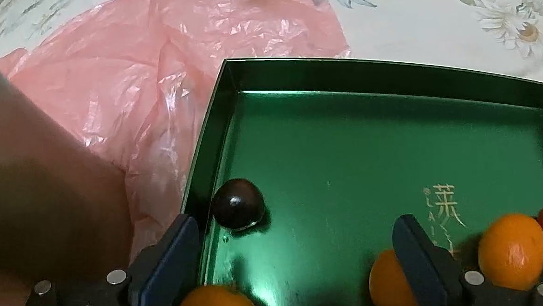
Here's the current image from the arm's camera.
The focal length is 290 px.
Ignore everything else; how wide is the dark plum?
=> 2.9 centimeters.
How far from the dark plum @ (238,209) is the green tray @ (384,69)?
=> 13.0 centimeters.
